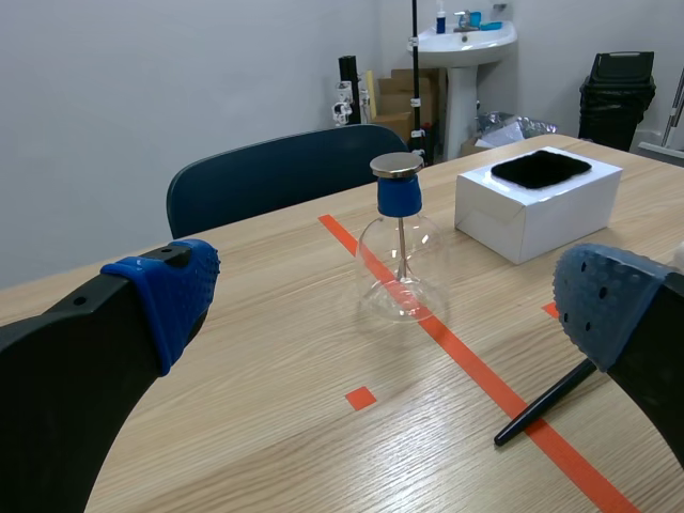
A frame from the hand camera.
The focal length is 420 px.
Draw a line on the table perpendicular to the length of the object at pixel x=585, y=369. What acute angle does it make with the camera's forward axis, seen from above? about 33°
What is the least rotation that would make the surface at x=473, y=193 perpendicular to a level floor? about 2°
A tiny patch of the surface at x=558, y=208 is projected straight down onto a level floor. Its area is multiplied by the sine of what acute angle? about 2°
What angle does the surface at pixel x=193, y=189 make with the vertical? about 33°
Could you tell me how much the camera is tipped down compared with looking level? about 33°
